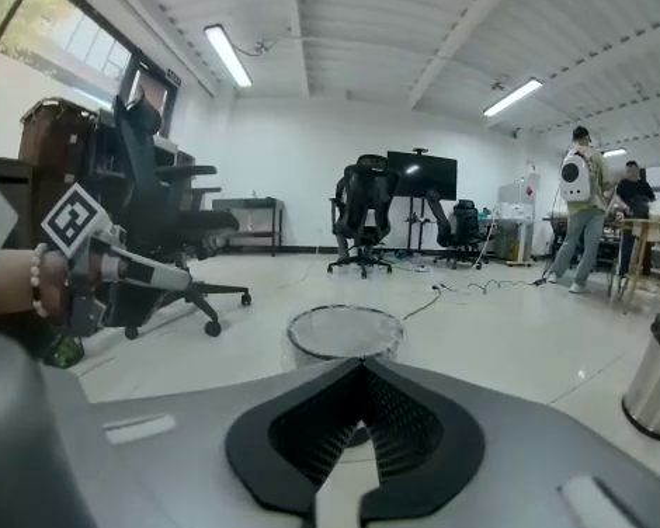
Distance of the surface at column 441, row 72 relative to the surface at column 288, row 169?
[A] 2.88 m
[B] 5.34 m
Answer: A
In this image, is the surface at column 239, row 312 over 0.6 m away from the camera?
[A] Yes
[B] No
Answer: A
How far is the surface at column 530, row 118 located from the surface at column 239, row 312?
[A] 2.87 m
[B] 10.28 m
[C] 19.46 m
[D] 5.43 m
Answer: D
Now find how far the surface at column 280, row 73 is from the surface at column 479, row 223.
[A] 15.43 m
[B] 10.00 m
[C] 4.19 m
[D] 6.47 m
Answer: C
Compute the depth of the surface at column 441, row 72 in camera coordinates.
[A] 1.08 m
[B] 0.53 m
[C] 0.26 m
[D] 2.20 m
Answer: D
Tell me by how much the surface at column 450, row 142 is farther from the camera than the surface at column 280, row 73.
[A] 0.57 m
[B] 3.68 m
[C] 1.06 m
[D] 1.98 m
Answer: A
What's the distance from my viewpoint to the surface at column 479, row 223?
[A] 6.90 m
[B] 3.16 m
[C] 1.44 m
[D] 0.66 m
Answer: B
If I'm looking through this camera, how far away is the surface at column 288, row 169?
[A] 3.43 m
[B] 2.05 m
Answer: A
